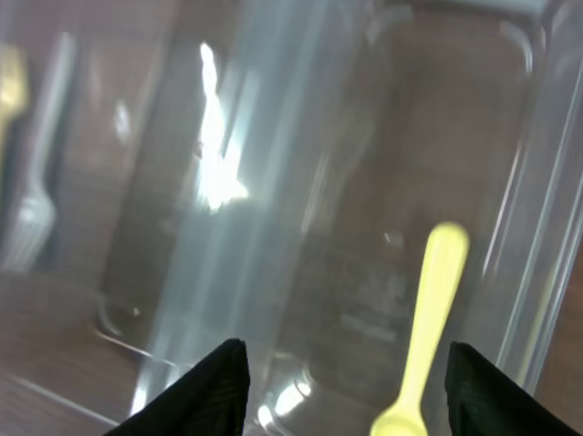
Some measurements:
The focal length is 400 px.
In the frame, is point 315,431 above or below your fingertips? Point 315,431 appears below the fingertips in the frame.
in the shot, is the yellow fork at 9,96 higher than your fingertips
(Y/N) Y.
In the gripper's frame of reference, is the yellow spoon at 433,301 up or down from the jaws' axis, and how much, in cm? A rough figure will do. Move 7 cm down.
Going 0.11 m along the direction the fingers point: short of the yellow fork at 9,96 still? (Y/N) Y.
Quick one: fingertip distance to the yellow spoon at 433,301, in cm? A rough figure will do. It measures 14 cm.
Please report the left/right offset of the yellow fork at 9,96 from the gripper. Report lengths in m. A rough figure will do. About 0.26 m left.
